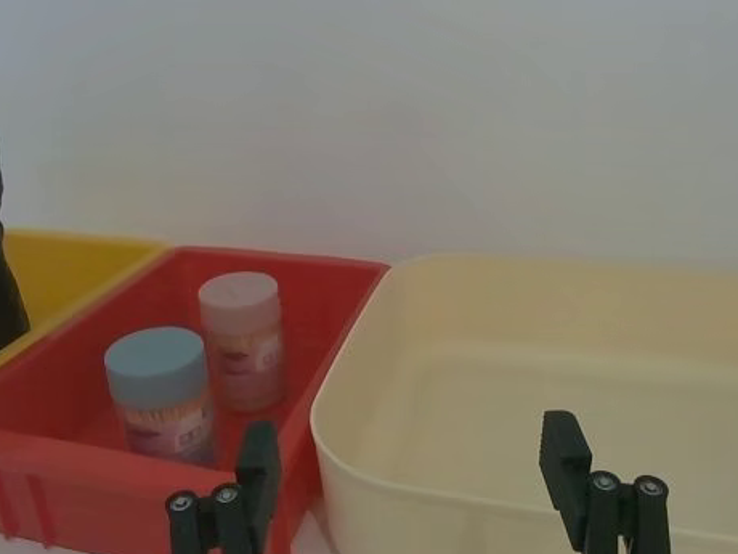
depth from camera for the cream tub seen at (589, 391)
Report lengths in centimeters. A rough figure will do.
about 43 cm

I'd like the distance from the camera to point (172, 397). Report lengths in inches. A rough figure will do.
about 13 in

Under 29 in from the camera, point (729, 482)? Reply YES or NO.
YES

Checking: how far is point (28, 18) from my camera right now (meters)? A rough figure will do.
about 0.53 m

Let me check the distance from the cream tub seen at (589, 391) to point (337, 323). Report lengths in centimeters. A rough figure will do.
about 19 cm

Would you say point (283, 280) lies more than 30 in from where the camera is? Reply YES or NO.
NO

